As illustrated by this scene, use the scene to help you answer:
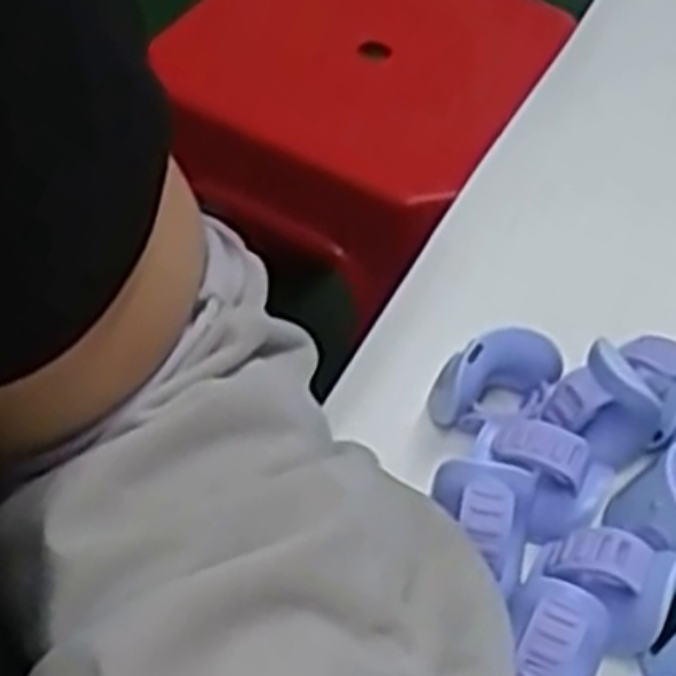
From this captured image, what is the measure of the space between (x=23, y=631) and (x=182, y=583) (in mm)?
57

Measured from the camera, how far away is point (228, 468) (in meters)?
0.279

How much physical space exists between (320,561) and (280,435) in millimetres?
40

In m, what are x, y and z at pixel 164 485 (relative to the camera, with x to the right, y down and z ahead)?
(-0.040, 0.035, 0.276)

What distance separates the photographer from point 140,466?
0.280 metres

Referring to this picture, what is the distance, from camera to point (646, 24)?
852 millimetres

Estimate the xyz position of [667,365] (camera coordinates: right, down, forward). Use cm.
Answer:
(10.2, 0.9, 36.6)

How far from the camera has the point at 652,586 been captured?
0.315 meters

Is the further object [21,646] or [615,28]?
[615,28]

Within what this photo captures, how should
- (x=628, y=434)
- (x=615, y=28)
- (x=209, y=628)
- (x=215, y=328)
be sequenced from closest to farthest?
(x=209, y=628) → (x=215, y=328) → (x=628, y=434) → (x=615, y=28)

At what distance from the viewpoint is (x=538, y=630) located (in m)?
0.304

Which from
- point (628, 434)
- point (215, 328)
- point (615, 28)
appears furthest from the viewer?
point (615, 28)

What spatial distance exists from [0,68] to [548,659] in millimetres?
191

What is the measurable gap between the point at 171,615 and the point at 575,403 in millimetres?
154

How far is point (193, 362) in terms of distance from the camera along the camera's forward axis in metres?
0.296

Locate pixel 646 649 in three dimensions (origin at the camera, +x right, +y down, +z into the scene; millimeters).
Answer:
(85, 85, 317)

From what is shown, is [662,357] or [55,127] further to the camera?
[662,357]

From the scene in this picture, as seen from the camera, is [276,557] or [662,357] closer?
[276,557]

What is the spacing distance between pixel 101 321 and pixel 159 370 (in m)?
0.038

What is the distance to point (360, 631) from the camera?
26.4 cm

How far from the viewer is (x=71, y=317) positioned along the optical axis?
0.295 meters

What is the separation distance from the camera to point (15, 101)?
0.273 m

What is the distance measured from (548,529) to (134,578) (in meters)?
0.141
